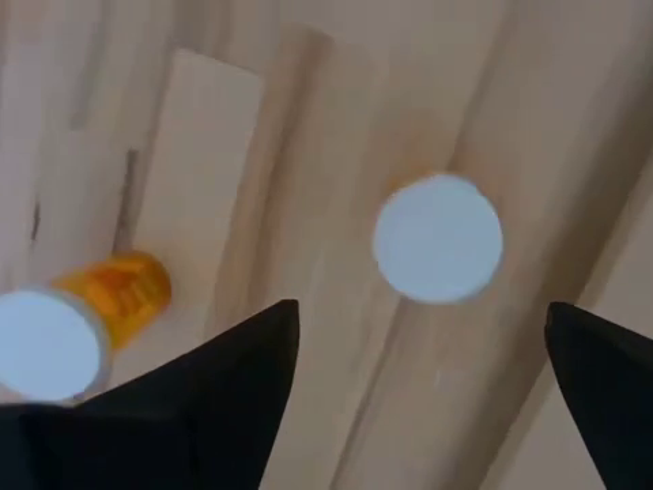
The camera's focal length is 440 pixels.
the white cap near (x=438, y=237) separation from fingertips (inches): 2.0
